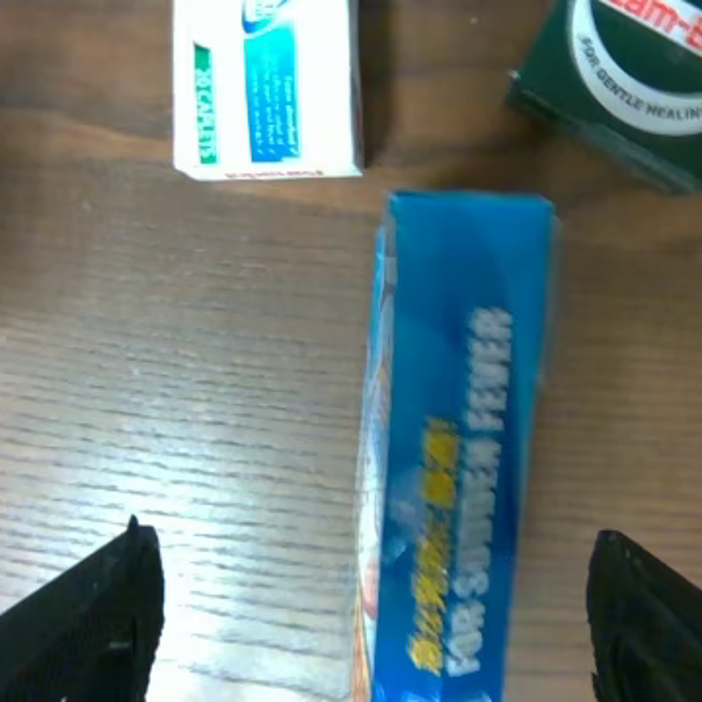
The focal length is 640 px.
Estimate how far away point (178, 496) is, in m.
0.209
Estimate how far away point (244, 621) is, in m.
0.213
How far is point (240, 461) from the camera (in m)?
0.207
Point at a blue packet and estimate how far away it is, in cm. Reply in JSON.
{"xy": [465, 242], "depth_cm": 9.4}
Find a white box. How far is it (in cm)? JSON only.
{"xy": [266, 51], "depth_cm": 16.3}
